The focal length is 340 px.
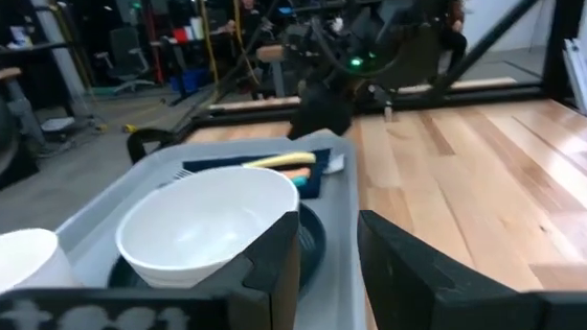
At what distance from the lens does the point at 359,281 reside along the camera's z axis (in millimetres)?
272

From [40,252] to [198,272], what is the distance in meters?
0.120

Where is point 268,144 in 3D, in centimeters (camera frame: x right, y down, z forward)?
(-4.2, -3.4, 57.4)

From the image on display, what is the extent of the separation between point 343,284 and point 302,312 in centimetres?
4.2

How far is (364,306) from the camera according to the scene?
250mm

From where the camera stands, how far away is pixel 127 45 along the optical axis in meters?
4.551

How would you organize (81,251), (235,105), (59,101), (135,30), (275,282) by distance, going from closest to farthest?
(275,282), (81,251), (235,105), (59,101), (135,30)

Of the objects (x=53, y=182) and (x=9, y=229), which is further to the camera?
(x=53, y=182)

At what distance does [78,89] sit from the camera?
4.271 meters

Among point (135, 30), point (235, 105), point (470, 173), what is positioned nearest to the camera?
point (470, 173)

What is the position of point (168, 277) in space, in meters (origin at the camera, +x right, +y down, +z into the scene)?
(-0.082, 0.074, 0.224)

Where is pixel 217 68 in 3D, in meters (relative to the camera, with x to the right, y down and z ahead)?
(-0.895, -1.136, 4.005)

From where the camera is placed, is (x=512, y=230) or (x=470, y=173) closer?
(x=512, y=230)

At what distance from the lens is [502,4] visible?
145.08 inches

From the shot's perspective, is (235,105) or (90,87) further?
(90,87)

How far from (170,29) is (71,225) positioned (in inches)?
162.50

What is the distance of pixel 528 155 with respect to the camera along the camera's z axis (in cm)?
45.6

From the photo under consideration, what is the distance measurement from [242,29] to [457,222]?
390.9 centimetres

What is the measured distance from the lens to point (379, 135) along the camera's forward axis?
23.15 inches

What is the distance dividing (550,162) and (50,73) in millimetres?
4504

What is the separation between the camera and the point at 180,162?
595 millimetres

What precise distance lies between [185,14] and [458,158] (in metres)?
4.200

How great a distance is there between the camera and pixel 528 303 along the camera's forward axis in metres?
0.038
